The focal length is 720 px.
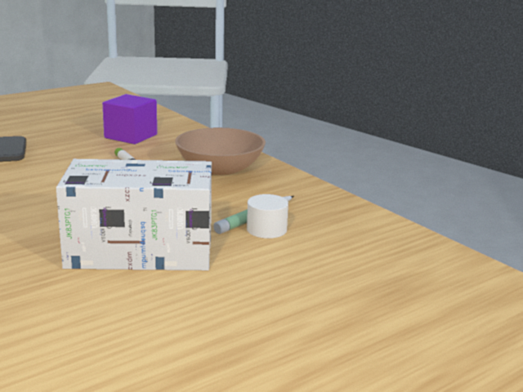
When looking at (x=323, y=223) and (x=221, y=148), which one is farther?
(x=221, y=148)

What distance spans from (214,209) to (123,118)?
237 mm

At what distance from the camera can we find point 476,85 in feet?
9.623

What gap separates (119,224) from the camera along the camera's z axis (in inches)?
23.03

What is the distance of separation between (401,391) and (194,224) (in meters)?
0.216

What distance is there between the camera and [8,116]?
0.994 meters

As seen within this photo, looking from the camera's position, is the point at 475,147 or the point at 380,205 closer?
the point at 380,205

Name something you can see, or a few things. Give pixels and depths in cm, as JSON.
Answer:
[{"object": "bowl", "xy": [221, 146], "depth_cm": 86.4}, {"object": "cylinder", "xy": [267, 216], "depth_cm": 65.7}]

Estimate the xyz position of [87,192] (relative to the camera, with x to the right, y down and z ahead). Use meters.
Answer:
(-0.138, -0.003, 0.573)

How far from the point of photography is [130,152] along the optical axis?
2.866 feet

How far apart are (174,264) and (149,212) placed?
50 mm

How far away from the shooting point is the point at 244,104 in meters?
3.778

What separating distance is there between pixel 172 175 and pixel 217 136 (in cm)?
27.0

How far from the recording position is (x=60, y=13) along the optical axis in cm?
380.6

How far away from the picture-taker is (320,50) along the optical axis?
11.302 feet

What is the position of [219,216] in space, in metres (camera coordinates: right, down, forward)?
(-0.041, 0.020, 0.707)

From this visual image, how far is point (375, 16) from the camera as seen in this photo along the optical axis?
10.444 ft
